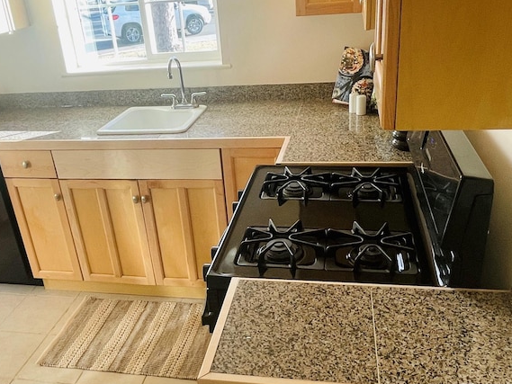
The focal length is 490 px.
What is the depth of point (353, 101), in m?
2.432
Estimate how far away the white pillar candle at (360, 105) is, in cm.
238.3
